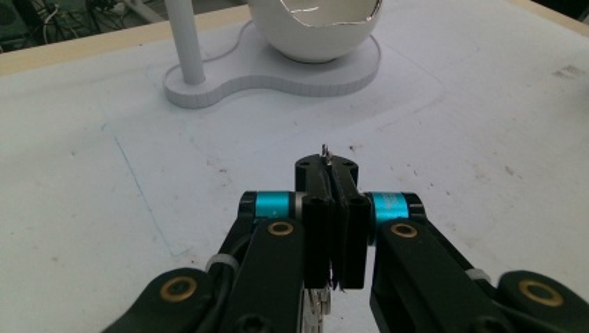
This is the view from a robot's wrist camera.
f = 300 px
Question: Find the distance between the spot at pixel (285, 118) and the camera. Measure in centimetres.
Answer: 28.9 centimeters

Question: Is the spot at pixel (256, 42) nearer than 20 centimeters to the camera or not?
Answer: no

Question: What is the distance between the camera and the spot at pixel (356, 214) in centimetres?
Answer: 8.0 centimeters

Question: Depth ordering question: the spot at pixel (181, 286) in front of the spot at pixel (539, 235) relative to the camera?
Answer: yes

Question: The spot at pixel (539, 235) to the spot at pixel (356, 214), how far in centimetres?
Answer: 23.7 centimeters

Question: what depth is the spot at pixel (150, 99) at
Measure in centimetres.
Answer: 28.9 centimeters

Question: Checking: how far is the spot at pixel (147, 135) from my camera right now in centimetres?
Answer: 26.0 centimeters

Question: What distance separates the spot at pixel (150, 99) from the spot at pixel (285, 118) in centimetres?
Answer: 13.1 centimeters

